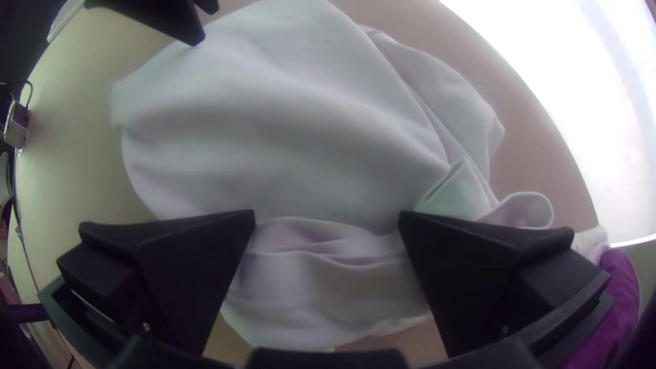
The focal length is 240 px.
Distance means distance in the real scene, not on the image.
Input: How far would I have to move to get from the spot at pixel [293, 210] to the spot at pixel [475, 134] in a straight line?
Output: 10 cm
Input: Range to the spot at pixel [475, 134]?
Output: 11 cm
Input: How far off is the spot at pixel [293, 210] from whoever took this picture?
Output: 10 cm
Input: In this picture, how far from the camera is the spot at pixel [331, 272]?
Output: 9 cm
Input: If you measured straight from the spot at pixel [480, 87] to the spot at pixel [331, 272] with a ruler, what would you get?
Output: 23 cm
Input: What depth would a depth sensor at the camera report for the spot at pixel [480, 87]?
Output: 20 cm
